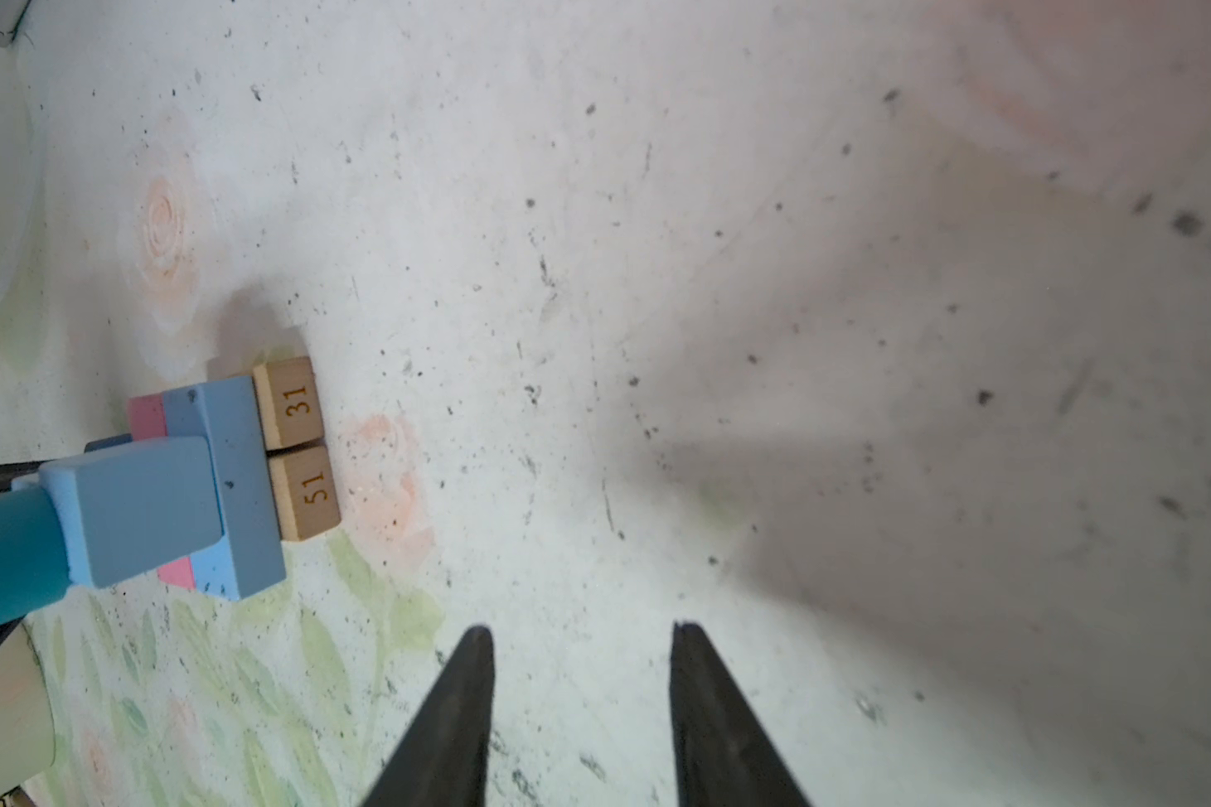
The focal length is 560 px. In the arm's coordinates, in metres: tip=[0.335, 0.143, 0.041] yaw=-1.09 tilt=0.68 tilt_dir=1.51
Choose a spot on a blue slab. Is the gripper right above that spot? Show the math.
Blue slab: pixel (129, 494)
Where the gripper would land: (653, 577)
Error right in the image ≈ -0.123 m
Error up in the image ≈ 0.007 m
Image right, in the arm's axes = (cos(yaw), sin(yaw)) = (cos(-1.09), sin(-1.09)) = (0.462, -0.887)
Image up, in the arm's axes = (-sin(yaw), cos(yaw)) = (0.887, 0.462)
Move = error right × image right + error up × image up = -0.123 × (0.462, -0.887) + 0.007 × (0.887, 0.462) = (-0.051, 0.112) m
Target = tip + move = (0.335, 0.143) + (-0.051, 0.112) = (0.284, 0.255) m
Distance to move = √((-0.051)² + 0.112²) = 0.123 m
Lined up (within 0.02 m)? 0.123 ≥ 0.02, so no
